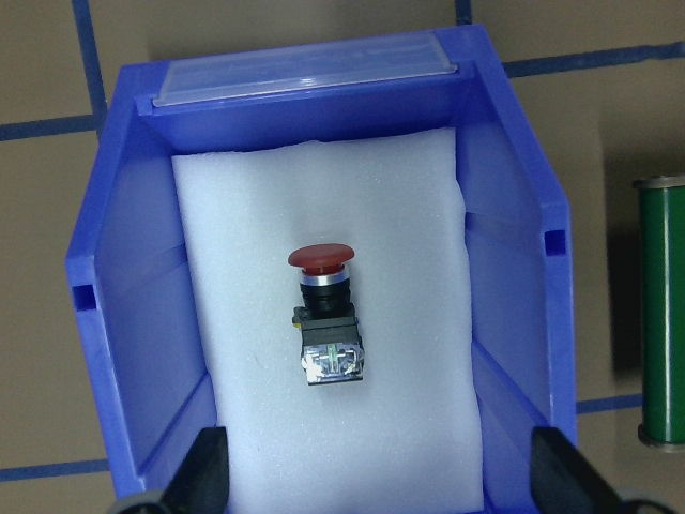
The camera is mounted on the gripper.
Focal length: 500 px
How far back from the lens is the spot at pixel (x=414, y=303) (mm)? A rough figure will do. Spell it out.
three hundred fourteen millimetres
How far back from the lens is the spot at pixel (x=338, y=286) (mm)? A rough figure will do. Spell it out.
two hundred eighty millimetres
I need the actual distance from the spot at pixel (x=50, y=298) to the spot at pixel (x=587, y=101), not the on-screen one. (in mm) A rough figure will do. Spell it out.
three hundred eighty-three millimetres
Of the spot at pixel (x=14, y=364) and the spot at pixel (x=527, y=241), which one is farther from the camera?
the spot at pixel (x=14, y=364)
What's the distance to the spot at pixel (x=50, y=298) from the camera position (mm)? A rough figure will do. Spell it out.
three hundred thirty-eight millimetres
